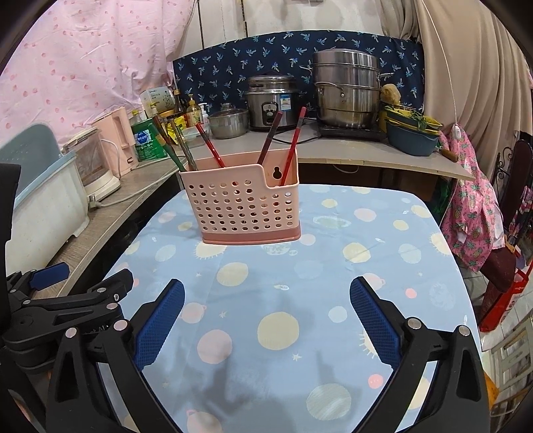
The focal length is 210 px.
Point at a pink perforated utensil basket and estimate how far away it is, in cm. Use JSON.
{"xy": [239, 205], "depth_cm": 32.2}
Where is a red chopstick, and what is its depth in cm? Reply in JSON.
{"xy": [280, 113], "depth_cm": 25.1}
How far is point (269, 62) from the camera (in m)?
0.85
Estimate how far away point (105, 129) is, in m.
0.49
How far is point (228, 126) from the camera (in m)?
0.81
